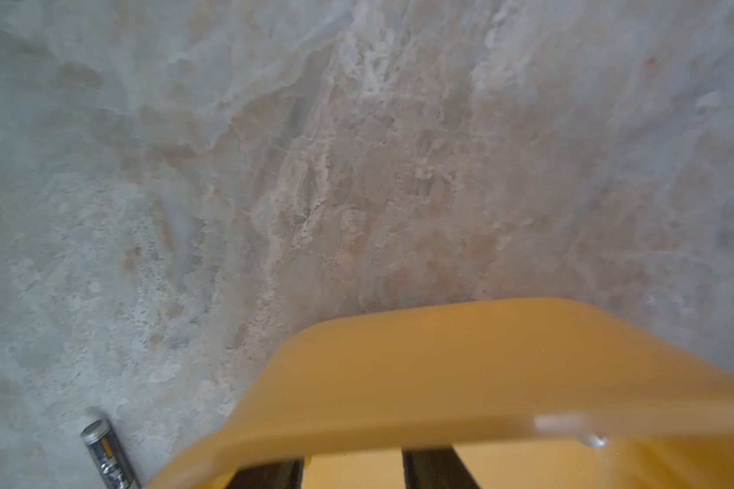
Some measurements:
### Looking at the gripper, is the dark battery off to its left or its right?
left

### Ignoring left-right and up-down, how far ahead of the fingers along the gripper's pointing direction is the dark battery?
1.4 cm

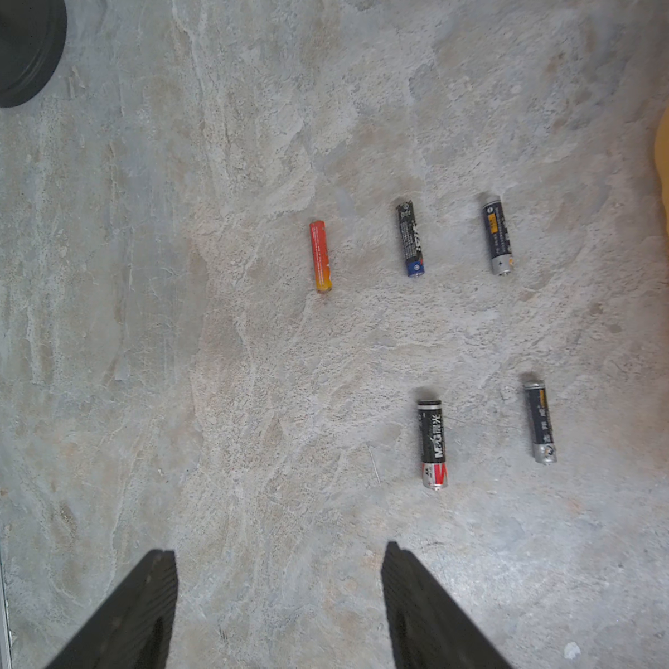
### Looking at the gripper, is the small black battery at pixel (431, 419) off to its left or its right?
right

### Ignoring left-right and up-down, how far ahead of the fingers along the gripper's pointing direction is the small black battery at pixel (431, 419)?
11.1 cm

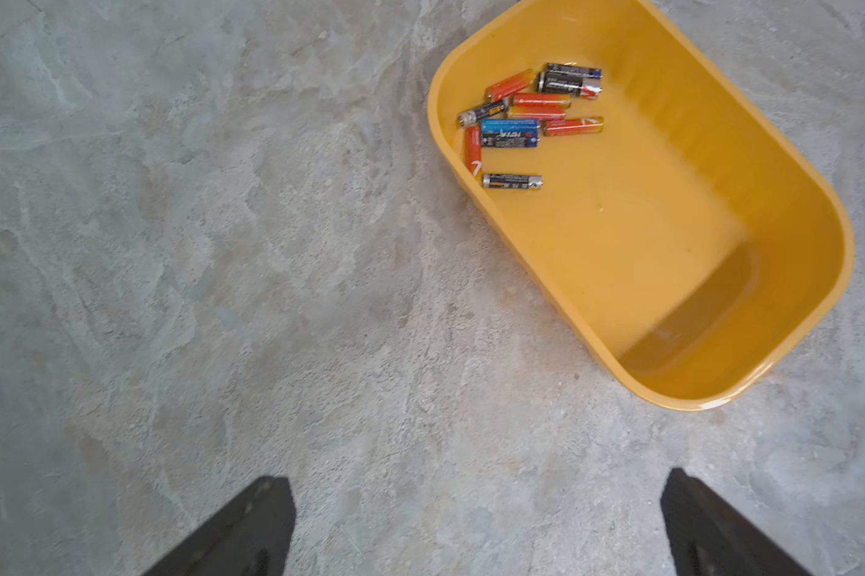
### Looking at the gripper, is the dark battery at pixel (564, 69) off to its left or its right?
right

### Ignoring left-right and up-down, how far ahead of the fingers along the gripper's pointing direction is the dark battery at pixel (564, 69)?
27.4 cm

